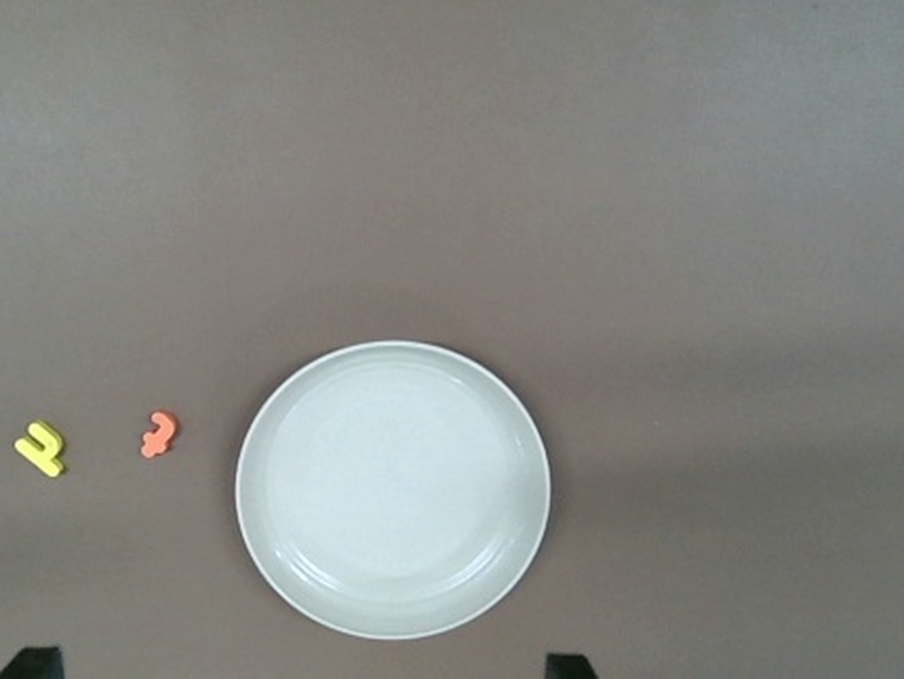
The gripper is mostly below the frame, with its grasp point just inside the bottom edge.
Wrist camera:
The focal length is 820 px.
[request] Tell me whether the beige plate at (390,490) sits left of the fingers.
[reply] no
[request] how far forward must the claw go to be level with the beige plate at (390,490)
(in mm) No need to be exact.
[reply] 367 millimetres
